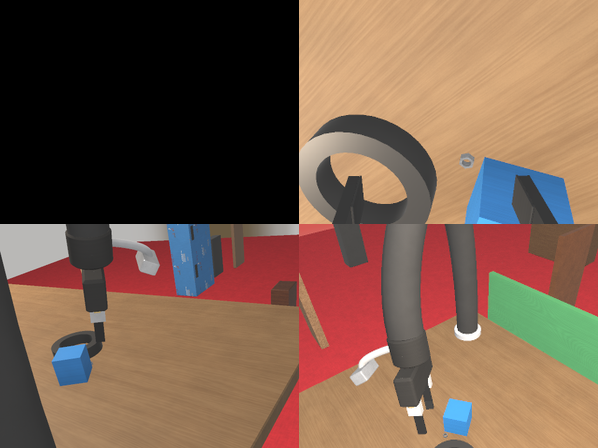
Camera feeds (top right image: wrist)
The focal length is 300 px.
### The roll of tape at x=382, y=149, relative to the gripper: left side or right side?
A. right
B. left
B

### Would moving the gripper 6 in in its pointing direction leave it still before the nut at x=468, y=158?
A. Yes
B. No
B

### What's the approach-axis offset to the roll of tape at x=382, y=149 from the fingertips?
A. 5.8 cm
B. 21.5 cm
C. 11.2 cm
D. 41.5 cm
A

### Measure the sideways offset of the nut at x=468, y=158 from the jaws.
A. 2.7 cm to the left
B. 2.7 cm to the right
B

